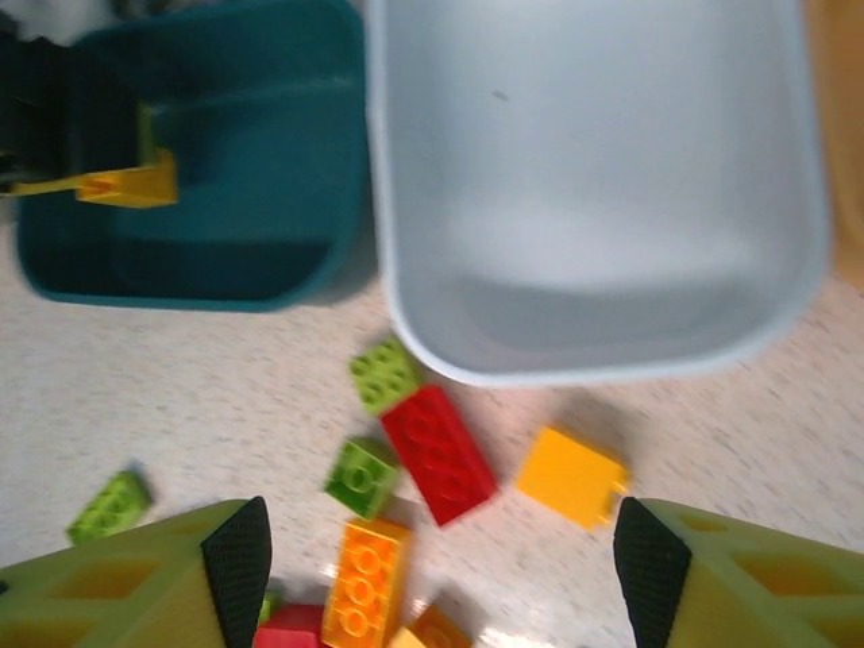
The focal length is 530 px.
Reading this image like a line of Arabic text, which would you reach first, the green brick at (361, 482) or the yellow brick at (569, 475)?
Answer:
the yellow brick
Starting at the green lego at (122, 505) and applying the offset to the green brick at (361, 482) twice, on which side of the green brick at (361, 482) do you land, left or right?
Answer:
right
In a left-right mirrored copy of the photo, which side of the yellow brick at (569, 475) is the green lego at (122, 505) on, left or right?
Answer:
right
Imagine arms parked at each side of the frame. Which arm, right or left, would need to stretch more to reach the white dish at (601, 185)?
Answer:
left
Comparing closeness to the camera, which of these claims is accurate: the yellow brick at (569, 475) is nearer or the green lego at (122, 505) is nearer?
Answer:
the yellow brick is nearer
Which side of the frame, left or right, holds the white dish at (601, 185)?
Answer:
right
